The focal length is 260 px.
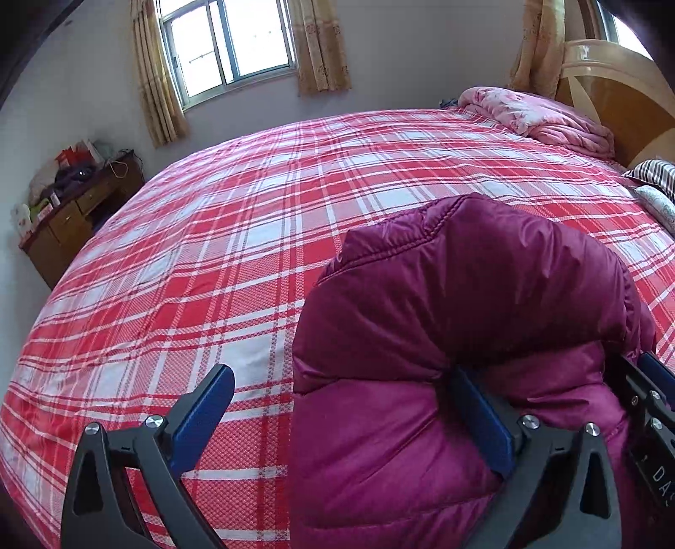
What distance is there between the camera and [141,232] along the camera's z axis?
1.271ft

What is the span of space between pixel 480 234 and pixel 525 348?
0.052 metres

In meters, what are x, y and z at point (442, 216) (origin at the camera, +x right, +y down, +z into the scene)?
(0.038, -0.028, 0.089)

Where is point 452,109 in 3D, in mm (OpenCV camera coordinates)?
(482, -780, 840)

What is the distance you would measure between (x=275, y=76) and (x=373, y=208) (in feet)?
6.018

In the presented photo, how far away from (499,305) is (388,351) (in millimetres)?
45

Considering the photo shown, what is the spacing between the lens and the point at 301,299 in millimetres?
204

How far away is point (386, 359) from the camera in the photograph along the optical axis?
9.5 centimetres

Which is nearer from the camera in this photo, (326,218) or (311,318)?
(311,318)

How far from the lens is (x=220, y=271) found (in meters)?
0.248

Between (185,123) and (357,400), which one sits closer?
(357,400)

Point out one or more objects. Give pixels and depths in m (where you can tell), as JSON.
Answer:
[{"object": "cluttered wooden dresser", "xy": [72, 220]}, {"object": "red plaid bed sheet", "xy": [211, 232], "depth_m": 0.307}]

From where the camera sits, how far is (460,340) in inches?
3.63

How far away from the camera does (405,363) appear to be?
9.5cm

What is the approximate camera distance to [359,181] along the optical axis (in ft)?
1.111

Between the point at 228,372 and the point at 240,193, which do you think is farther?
the point at 240,193

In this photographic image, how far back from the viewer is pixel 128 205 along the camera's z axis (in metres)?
0.606

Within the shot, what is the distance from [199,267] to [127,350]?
122 millimetres
